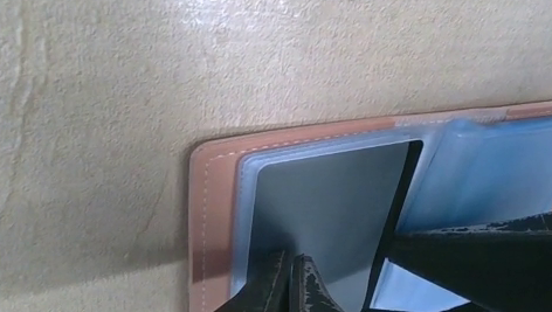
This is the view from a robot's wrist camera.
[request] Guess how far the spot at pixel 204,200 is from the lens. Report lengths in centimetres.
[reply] 13.2 cm
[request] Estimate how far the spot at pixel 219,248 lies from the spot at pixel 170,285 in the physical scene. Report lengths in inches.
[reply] 0.8 in
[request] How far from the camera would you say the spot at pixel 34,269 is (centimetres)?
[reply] 12.6 cm
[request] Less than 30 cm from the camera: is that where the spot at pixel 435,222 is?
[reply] Yes
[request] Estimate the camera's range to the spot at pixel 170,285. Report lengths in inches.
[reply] 5.9 in
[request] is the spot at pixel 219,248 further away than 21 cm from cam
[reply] No
